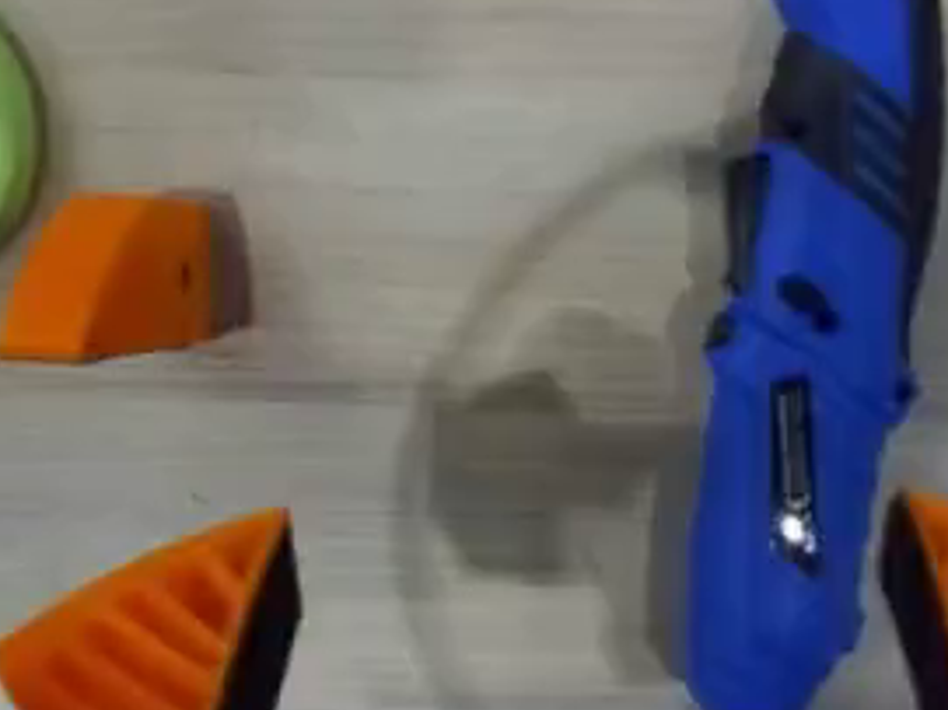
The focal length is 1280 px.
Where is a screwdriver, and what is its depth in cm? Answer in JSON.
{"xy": [816, 361], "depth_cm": 31.8}
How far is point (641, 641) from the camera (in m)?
0.37
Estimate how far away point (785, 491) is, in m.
0.32
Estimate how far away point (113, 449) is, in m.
0.37
